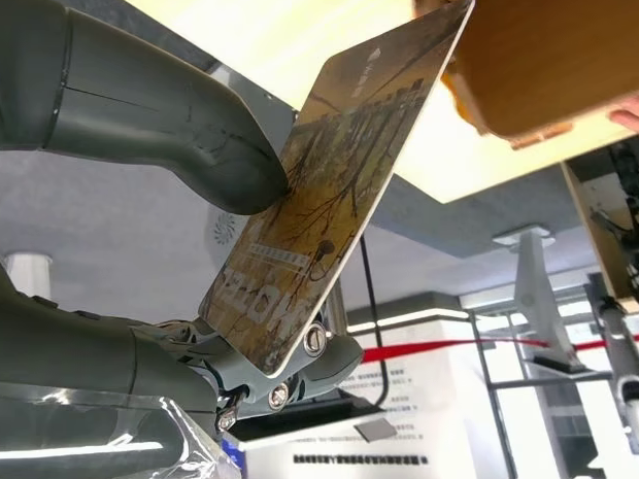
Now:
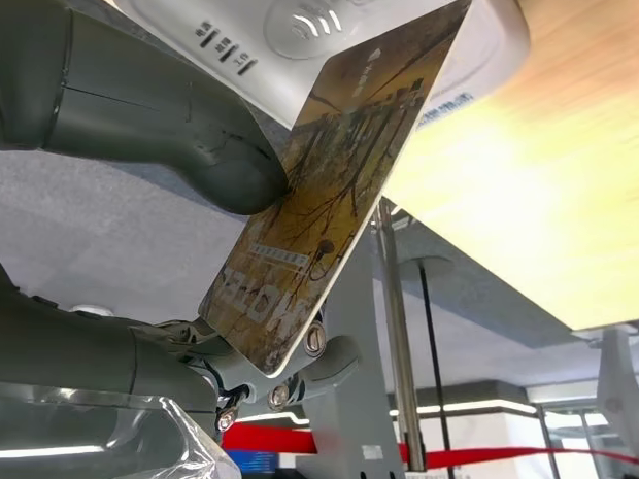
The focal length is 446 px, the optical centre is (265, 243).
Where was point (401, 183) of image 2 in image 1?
[214, 34]
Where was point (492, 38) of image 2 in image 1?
out of view
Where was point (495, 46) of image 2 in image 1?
out of view
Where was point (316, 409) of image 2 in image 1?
hidden
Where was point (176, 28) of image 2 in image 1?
out of view
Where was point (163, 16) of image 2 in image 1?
out of view
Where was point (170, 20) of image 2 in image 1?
out of view
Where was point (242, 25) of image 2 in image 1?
out of view
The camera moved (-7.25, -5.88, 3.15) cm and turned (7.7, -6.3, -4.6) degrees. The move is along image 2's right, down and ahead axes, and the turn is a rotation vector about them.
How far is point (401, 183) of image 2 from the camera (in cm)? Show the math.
Match in image 1: (214, 34)
Lens distortion: small
With the camera's turn undone = (214, 34) rotated by (-7.7, 6.3, 4.6) degrees = (278, 103)
Shift in x = 278 - 401 = -123 px
Pixels from centre = 278 - 265 = 13 px
Depth = (focal length * move right - pixels from centre * move ahead) / shift = (446 * (-7.25) - 13 * 3.15) / (-123) = (-3233.5 - 40.95) / (-123) = -3274.45 / (-123) = 26.6 cm
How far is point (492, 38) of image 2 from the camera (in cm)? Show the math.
Match in image 1: out of view, so can't triangulate
Depth: about 14.6 cm
